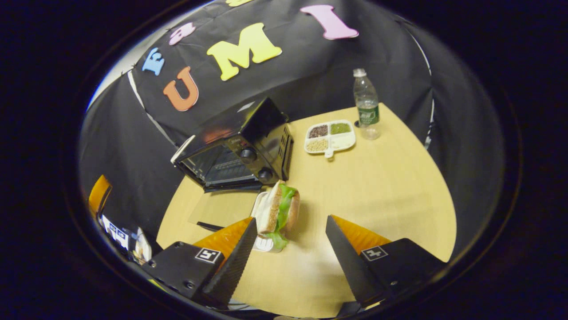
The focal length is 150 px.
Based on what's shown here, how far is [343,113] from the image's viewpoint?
0.501m

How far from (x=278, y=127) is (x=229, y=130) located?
15.3cm

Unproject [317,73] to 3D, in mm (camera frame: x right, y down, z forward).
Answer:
(132, -427, 483)

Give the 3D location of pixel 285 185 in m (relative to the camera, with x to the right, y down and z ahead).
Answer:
(-0.001, 0.042, 0.234)

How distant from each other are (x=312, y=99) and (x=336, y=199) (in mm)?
523

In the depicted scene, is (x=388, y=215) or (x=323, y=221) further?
(x=323, y=221)

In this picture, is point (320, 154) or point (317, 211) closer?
point (317, 211)

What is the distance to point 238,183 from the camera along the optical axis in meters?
0.414

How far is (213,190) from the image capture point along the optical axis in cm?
45.8

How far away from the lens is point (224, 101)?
0.700 m

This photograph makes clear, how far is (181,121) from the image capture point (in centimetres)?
84.0

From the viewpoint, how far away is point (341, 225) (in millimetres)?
113

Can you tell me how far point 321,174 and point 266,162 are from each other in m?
0.139

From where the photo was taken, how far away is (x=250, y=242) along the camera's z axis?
106 millimetres

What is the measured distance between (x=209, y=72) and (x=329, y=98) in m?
0.681

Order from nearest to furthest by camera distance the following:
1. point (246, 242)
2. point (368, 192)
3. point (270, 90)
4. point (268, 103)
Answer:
point (246, 242), point (368, 192), point (268, 103), point (270, 90)

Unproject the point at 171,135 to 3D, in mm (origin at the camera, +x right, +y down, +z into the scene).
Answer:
(-1000, -271, 937)

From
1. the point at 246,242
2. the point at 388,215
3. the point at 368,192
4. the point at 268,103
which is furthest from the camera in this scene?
the point at 268,103

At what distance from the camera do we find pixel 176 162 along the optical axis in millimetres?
392

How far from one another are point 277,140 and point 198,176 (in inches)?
13.30

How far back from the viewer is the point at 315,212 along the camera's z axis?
0.279 meters

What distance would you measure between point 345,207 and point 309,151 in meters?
0.213

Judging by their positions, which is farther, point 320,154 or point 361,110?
point 320,154
